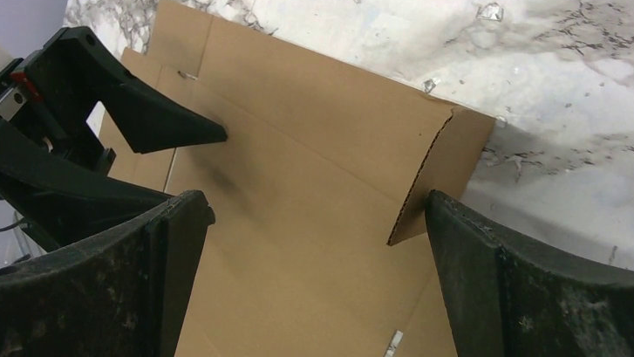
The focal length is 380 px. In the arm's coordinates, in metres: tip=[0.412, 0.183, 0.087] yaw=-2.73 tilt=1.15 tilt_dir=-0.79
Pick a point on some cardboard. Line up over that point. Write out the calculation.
Cardboard: at (345, 143)
Going straight down, the gripper lands at: (401, 199)
Gap right in the image: about -0.034 m
Gap up in the image: about 0.034 m
Image right, in the arm's axes = (cos(yaw), sin(yaw)) = (cos(-2.73), sin(-2.73)) = (-0.916, -0.400)
Image up, in the arm's axes = (-sin(yaw), cos(yaw)) = (0.400, -0.916)
Move = gap right * image right + gap up * image up = -0.034 * (-0.916, -0.400) + 0.034 * (0.400, -0.916) = (0.045, -0.018) m
Target = tip + move = (0.412, 0.183) + (0.045, -0.018) = (0.457, 0.165) m
Distance to move = sqrt(0.045^2 + (-0.018)^2) = 0.048 m
Lined up to begin with (within 0.02 m)? 0.048 >= 0.02, so no
